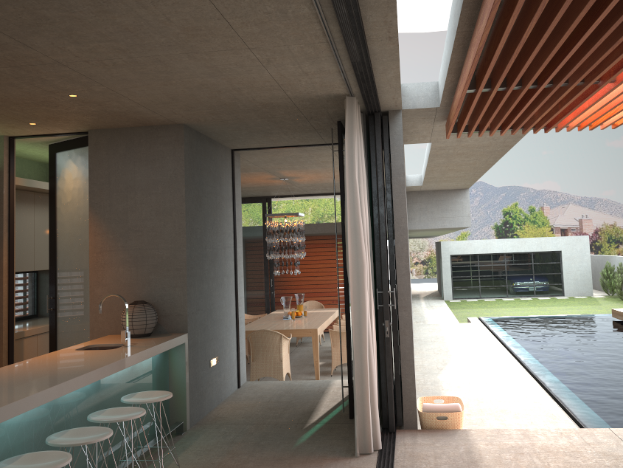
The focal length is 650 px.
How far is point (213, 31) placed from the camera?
12.3 ft

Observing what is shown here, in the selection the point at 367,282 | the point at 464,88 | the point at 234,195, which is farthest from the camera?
the point at 234,195

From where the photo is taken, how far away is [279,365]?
9.29 meters

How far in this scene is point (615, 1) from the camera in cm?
296

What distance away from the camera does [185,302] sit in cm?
642

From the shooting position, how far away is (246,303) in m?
15.6

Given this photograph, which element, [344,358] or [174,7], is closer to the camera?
[174,7]

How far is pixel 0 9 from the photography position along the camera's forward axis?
131 inches

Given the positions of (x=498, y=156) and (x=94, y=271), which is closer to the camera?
(x=94, y=271)

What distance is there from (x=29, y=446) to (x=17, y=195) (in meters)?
4.25

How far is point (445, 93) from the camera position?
5.53 meters

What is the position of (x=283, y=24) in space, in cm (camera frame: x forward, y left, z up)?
(368, 16, 120)

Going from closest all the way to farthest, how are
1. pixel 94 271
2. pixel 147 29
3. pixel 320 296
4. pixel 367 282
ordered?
pixel 147 29 < pixel 367 282 < pixel 94 271 < pixel 320 296

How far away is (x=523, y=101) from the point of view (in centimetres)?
529

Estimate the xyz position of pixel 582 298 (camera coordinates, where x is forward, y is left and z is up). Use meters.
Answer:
(28.92, -12.03, -2.86)

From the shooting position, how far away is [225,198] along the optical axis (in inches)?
309

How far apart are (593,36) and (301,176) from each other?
26.8 ft

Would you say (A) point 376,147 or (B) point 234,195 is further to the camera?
(B) point 234,195

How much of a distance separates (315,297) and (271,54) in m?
15.1

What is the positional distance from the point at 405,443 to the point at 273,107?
10.3 ft

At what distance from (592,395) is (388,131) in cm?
455

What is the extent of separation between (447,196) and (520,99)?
10.7 m

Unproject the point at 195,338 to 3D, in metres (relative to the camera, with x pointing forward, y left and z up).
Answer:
(6.61, 1.16, -1.03)
